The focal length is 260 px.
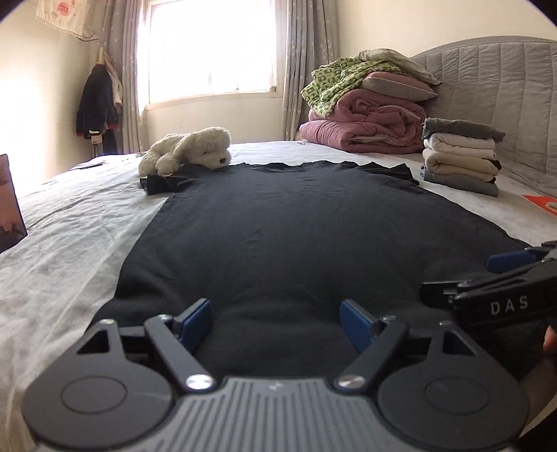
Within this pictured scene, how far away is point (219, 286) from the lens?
17.1cm

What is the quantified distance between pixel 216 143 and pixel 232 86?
2324 mm

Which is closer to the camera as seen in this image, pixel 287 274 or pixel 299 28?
pixel 287 274

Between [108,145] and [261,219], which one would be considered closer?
[261,219]

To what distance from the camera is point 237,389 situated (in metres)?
0.057

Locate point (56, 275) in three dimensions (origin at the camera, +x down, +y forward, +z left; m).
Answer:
(0.028, 0.174, 0.199)

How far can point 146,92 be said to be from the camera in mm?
2174

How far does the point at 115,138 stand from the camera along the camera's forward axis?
7.113 feet

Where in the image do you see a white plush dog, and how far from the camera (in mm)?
[189, 149], 620 mm

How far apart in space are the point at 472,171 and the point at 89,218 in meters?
0.766

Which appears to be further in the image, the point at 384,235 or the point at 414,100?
the point at 414,100

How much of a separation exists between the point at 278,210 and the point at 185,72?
9.233 ft

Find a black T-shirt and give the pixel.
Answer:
(296, 226)

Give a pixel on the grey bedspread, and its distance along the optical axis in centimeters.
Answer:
(70, 226), 28.3 centimeters

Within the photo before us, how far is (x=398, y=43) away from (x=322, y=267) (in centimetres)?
197.5

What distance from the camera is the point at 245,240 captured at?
235 mm

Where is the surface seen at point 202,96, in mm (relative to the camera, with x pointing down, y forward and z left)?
(-1537, 2300, 750)

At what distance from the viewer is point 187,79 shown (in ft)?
7.463

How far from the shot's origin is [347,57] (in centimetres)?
110.8

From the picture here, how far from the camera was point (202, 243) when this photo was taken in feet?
0.762
